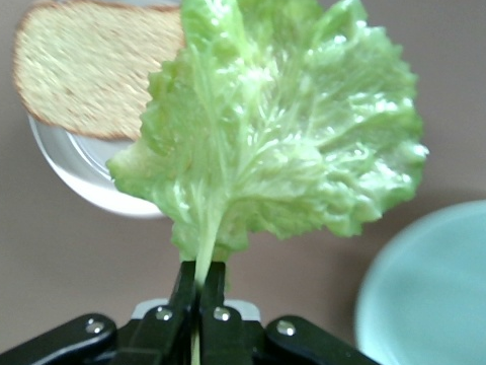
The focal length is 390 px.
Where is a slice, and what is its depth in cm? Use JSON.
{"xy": [87, 55], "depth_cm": 29.8}
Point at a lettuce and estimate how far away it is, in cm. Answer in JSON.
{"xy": [282, 122], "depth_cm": 13.1}
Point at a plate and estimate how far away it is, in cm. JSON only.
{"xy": [454, 306], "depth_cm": 30.1}
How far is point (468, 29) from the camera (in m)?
0.28
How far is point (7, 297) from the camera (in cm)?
40.1
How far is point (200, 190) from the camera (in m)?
0.14
